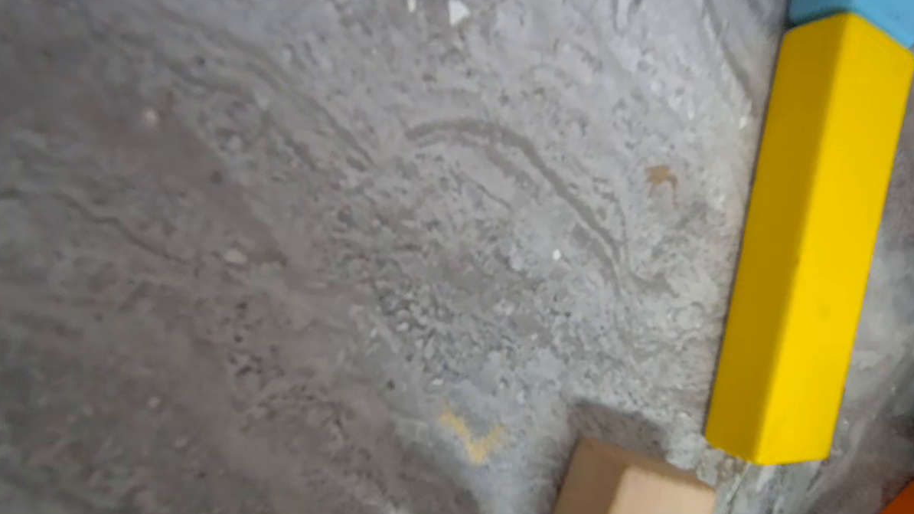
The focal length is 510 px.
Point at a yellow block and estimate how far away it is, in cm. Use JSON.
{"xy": [844, 73], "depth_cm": 10.4}
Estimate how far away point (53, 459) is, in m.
0.064
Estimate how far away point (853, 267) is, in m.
0.115
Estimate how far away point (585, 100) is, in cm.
9.3
